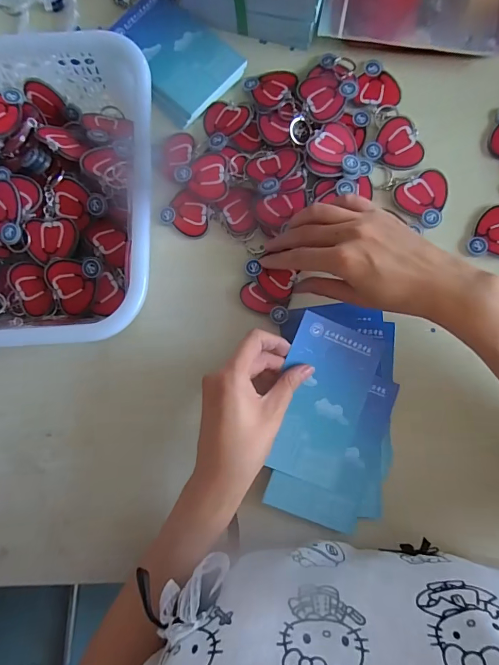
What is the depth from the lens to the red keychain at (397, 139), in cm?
37.4
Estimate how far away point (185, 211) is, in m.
0.378
